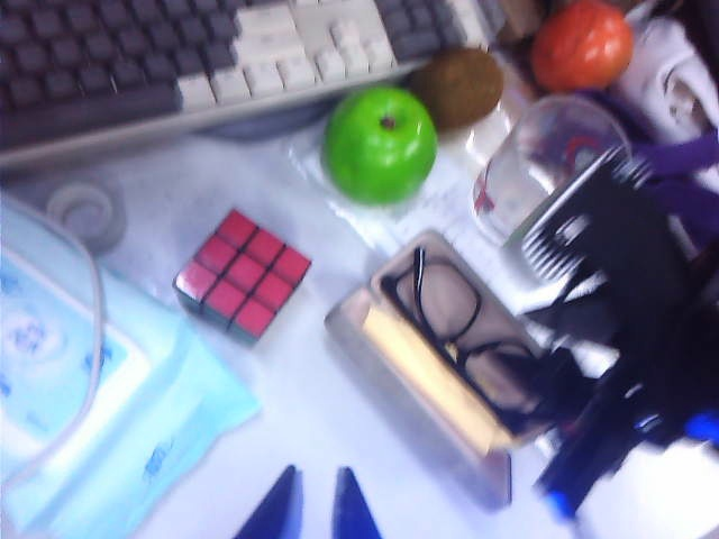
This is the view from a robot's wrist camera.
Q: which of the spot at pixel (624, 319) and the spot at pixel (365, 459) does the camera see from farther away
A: The spot at pixel (365, 459)
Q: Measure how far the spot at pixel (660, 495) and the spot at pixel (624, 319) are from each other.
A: 255 mm
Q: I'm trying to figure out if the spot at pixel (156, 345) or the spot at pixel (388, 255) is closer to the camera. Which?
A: The spot at pixel (156, 345)
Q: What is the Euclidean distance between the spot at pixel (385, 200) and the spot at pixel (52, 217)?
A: 210 mm
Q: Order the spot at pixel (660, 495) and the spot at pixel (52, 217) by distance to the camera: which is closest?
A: The spot at pixel (52, 217)
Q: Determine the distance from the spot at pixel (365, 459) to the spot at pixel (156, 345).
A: 153 mm
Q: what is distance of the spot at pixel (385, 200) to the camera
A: 354 mm
